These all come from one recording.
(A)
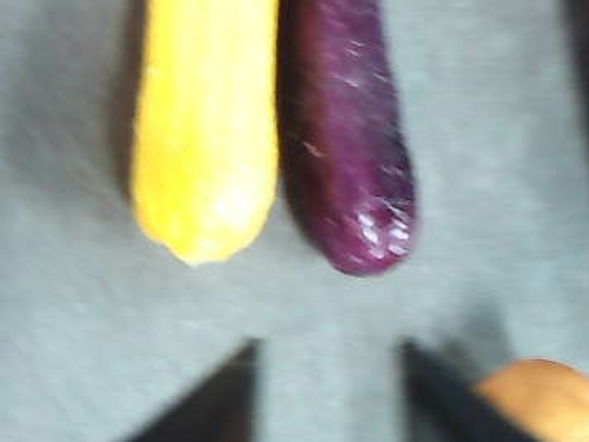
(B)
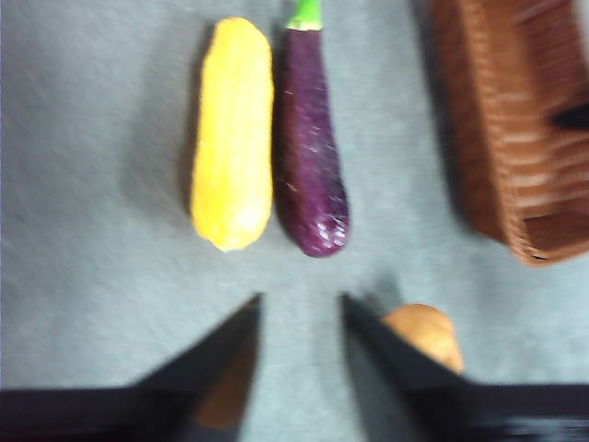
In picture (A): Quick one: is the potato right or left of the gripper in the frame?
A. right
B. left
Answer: A.
